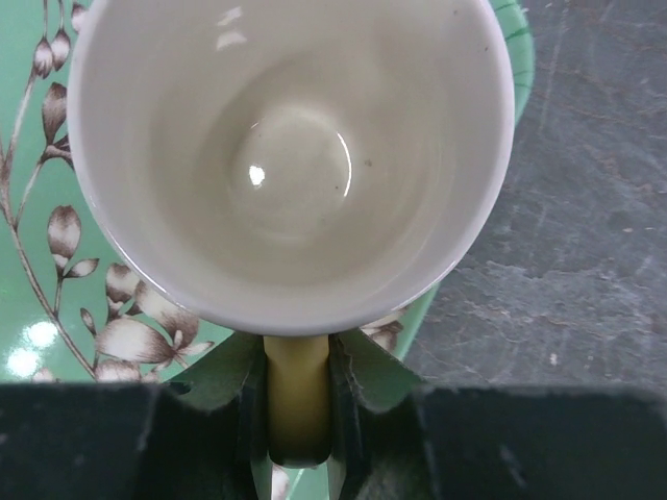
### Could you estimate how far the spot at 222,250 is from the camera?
10.6cm

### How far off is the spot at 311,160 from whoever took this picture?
13.6cm

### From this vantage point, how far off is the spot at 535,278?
22.5cm

